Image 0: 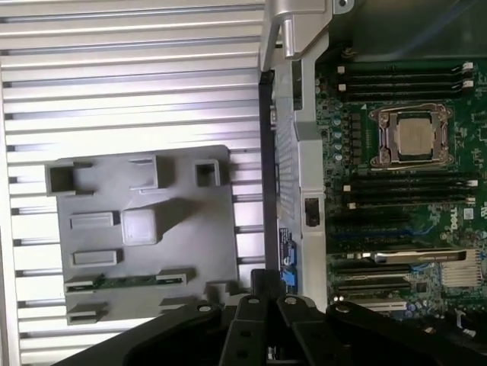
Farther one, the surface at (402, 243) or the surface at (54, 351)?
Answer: the surface at (54, 351)
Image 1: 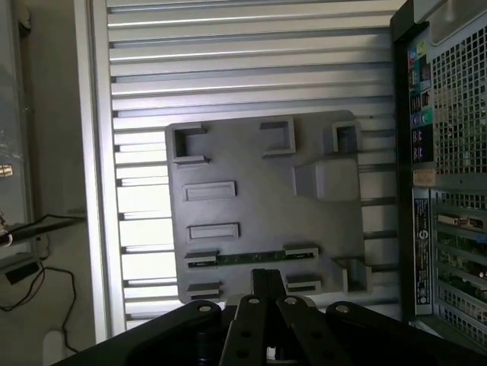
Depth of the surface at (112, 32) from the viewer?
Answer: roughly 35.0 cm
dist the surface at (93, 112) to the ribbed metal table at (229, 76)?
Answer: roughly 16.5 cm
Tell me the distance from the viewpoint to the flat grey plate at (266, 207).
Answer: roughly 34.0 cm
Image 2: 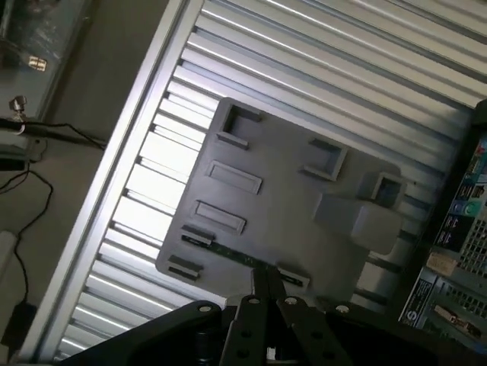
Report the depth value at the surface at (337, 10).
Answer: roughly 33.8 cm
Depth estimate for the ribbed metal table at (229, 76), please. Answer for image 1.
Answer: roughly 34.9 cm
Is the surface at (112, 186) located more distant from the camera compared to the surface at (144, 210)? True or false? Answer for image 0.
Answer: true
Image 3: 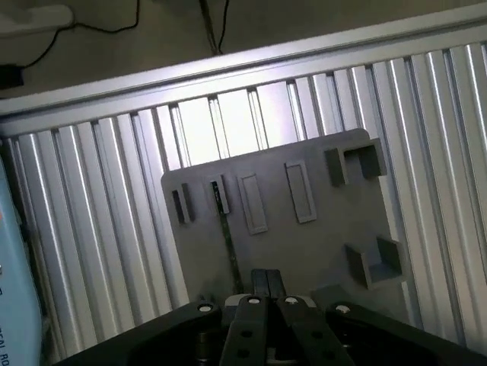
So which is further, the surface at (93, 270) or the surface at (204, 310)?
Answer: the surface at (93, 270)
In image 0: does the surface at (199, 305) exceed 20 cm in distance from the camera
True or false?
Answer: false
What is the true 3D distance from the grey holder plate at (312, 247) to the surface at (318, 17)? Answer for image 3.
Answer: roughly 108.4 cm
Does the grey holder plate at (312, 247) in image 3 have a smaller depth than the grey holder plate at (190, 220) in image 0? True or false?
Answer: true
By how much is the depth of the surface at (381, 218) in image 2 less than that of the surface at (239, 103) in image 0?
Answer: 18.4 cm
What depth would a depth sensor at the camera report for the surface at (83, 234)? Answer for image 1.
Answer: roughly 119.8 cm
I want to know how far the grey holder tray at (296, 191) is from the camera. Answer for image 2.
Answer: roughly 32.9 cm
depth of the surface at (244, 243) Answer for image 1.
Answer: roughly 34.1 cm
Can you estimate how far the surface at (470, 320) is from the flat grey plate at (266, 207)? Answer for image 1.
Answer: roughly 22.1 cm
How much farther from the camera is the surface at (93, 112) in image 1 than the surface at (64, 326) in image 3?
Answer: 5.5 cm
